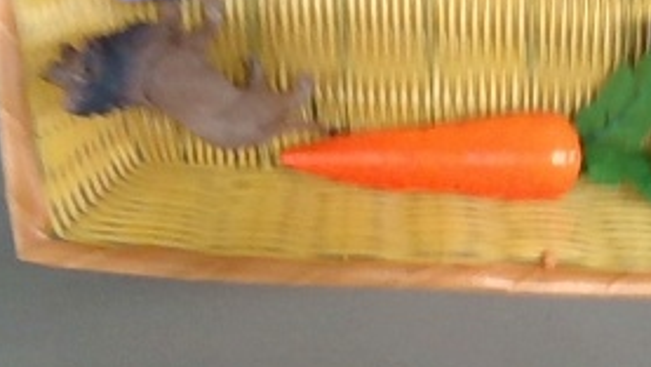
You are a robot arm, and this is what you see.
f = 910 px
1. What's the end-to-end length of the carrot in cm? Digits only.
14.2
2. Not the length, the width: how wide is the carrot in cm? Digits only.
3.1
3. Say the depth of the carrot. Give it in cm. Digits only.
42.2
